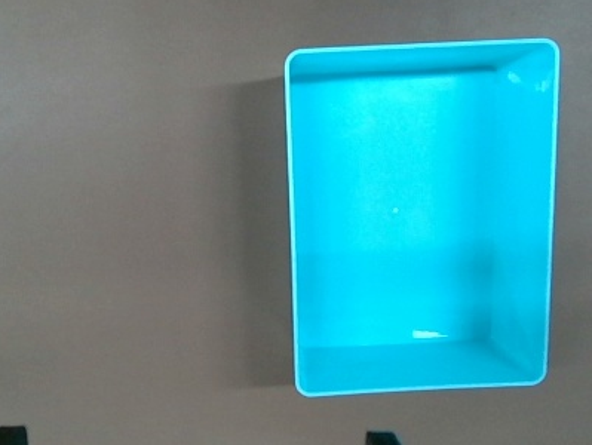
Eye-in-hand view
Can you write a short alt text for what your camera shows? An empty bright blue plastic bin sits on a plain brownish-grey surface.
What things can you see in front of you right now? A blue bin, a brownish-grey surface and dark gripper tips
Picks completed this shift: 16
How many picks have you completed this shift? 16 picks
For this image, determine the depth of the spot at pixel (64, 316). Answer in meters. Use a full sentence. In camera coordinates, the spot at pixel (64, 316) has a depth of 0.614 meters.
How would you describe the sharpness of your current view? Slightly soft and grainy, but clear enough
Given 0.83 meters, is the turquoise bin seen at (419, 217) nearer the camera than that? Yes
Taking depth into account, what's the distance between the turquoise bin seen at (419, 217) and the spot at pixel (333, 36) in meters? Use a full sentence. The vector from the turquoise bin seen at (419, 217) to the spot at pixel (333, 36) has a length of 0.211 meters.
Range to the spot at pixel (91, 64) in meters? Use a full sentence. The distance between the lens and the spot at pixel (91, 64) is 0.580 meters.
